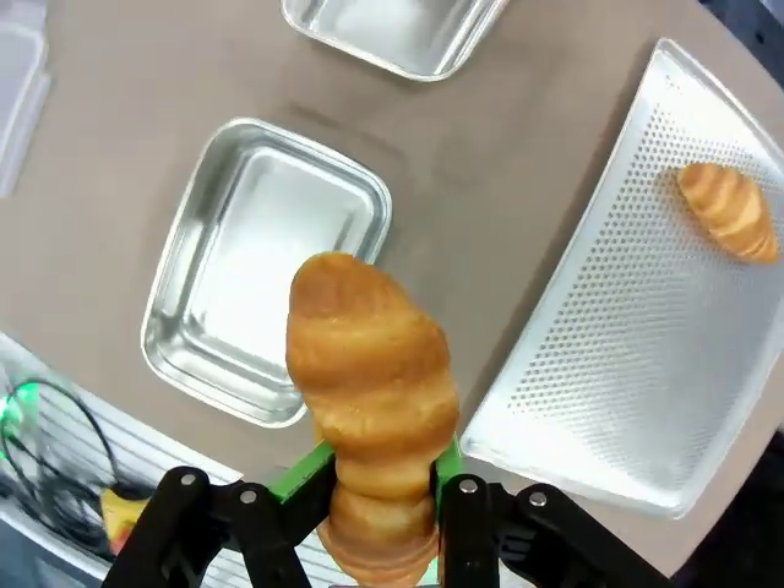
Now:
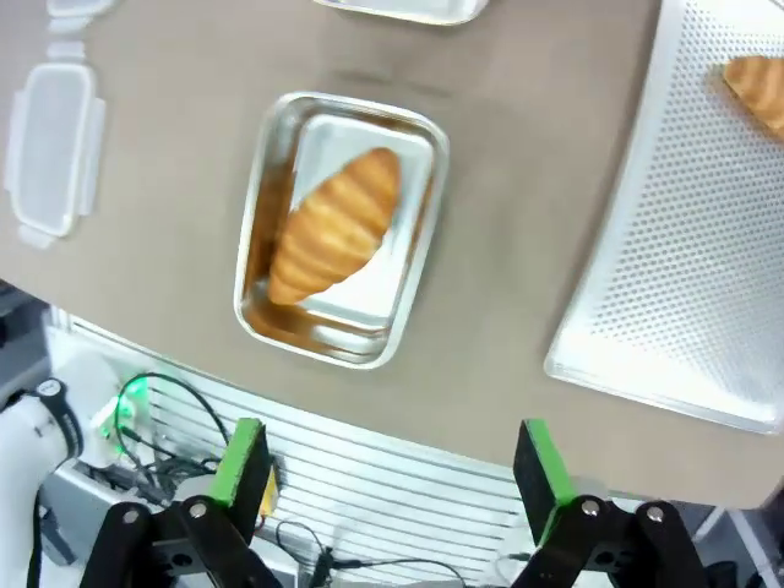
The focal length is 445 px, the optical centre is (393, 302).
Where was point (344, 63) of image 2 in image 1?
[302, 98]
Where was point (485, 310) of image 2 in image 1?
hidden
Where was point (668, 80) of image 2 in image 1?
[622, 175]
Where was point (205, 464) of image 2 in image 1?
[89, 487]
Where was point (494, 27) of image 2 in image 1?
[461, 92]
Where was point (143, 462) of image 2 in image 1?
[26, 473]
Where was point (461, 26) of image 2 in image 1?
[426, 84]
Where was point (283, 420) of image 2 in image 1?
[166, 452]
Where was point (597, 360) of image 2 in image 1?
[504, 441]
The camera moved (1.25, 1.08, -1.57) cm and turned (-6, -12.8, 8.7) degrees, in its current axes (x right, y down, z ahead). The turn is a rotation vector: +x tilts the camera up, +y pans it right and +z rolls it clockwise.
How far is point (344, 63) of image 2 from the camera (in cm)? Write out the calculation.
Match in image 1: (302, 98)
Lens distortion: too large to triangulate
Depth by eye ≈ 30.7 cm
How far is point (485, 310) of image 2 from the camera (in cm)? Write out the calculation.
Match in image 1: hidden, so can't triangulate
Depth by eye ≈ 35.8 cm
